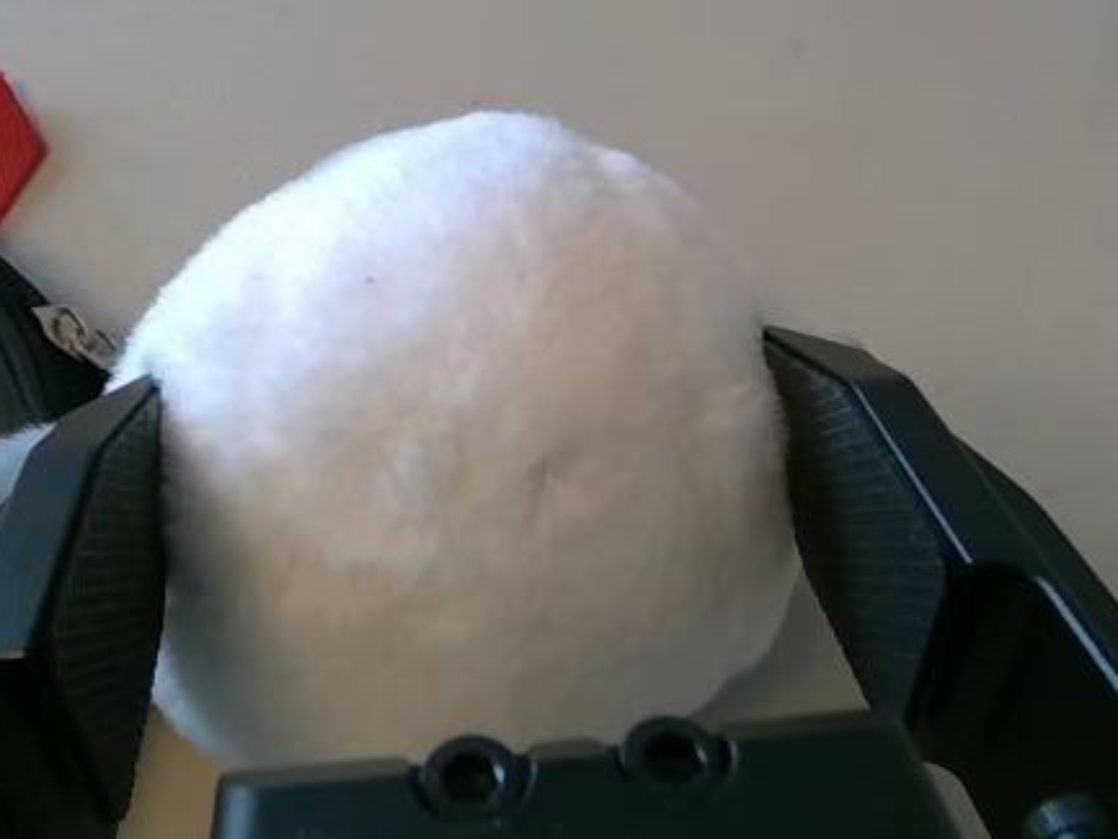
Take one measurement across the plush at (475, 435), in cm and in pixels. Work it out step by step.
True size ≈ 7.5 cm
Edge pixels: (169, 476), (775, 396)
Size in pixels = sqrt((775 - 169)^2 + (476 - 396)^2) = 611 px
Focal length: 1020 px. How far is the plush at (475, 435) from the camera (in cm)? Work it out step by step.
Depth = focal length * true size / size in pixels = 1020 * 7.5 / 611 = 12.5 cm
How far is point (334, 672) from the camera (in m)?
0.114
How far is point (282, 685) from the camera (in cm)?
11.6
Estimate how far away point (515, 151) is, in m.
0.131
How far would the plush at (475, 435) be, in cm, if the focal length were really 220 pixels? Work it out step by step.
Depth = focal length * true size / size in pixels = 220 * 7.5 / 611 = 2.7 cm
